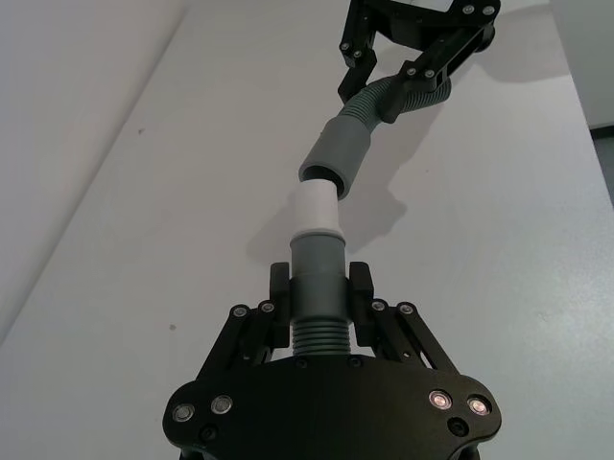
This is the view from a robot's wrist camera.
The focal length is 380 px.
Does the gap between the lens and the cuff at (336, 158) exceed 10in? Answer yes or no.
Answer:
no
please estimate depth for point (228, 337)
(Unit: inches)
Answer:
The depth is 5.4in.
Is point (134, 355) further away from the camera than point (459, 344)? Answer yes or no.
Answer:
yes
